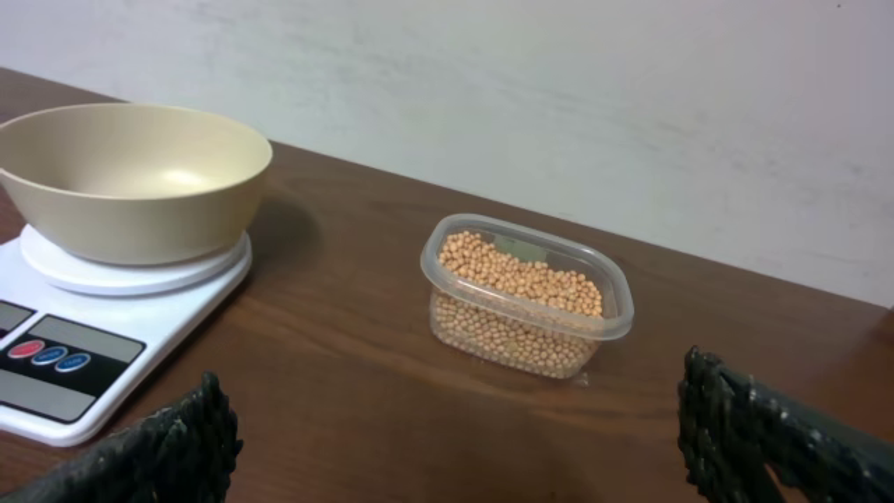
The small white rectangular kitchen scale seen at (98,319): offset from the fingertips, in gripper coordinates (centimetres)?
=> 21.4 cm to the left, 8.3 cm down, 16.1 cm forward.
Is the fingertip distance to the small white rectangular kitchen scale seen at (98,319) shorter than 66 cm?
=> Yes.
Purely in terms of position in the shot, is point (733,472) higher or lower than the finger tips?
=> Lower.
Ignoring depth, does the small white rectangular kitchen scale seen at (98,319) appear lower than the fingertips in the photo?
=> No.
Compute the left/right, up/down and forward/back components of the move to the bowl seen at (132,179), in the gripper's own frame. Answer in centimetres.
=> 25.8 cm to the left, 3.0 cm down, 28.7 cm forward.
